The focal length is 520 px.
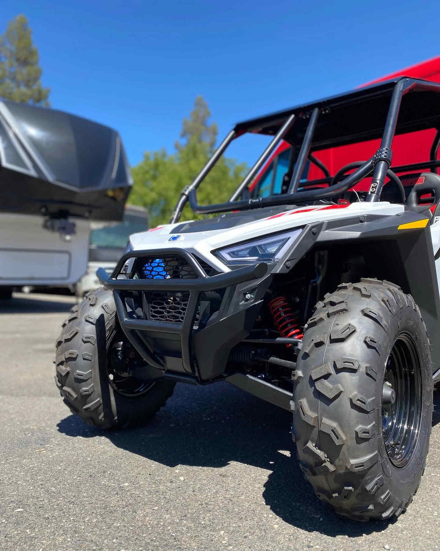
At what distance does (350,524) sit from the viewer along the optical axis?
2275 millimetres

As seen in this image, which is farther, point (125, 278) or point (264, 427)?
point (264, 427)

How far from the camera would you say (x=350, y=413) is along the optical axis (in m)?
2.09

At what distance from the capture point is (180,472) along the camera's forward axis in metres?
2.87

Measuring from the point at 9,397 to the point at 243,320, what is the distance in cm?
296

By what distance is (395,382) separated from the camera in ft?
8.85

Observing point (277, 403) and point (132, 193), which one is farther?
point (132, 193)

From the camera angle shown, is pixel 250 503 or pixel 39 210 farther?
pixel 39 210

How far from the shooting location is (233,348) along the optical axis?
2.84 metres

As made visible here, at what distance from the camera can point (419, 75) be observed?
577cm

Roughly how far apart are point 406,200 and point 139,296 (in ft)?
6.43

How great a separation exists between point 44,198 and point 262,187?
4804 millimetres

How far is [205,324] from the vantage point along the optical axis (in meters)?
2.49

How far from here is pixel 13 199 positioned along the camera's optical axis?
29.8ft

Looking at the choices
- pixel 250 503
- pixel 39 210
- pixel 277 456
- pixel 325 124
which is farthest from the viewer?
pixel 39 210

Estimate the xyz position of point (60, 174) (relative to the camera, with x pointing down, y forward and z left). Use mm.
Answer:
(-1731, 8938, 2742)

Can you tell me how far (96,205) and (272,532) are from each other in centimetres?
861

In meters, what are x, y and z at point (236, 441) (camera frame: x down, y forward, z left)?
(1.08, 3.38, -0.10)

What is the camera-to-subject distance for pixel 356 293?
7.91ft

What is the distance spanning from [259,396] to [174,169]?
25.4 metres

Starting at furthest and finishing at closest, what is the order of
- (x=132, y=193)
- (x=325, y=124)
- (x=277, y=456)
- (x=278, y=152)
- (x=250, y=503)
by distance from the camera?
(x=132, y=193) → (x=278, y=152) → (x=325, y=124) → (x=277, y=456) → (x=250, y=503)

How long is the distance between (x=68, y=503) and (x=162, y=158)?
2697 cm

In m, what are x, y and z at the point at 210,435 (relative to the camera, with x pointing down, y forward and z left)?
(1.07, 3.49, 0.06)
